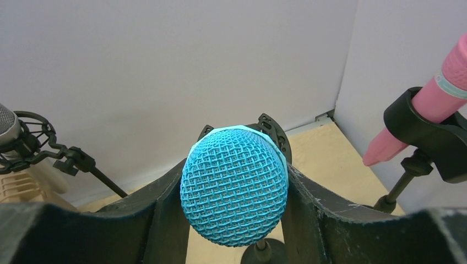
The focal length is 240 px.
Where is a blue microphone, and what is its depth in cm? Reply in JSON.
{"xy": [234, 185], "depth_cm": 9.6}
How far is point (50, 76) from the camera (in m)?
0.40
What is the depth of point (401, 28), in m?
0.39
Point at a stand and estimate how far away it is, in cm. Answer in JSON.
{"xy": [438, 138], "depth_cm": 22.6}
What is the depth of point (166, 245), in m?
0.08
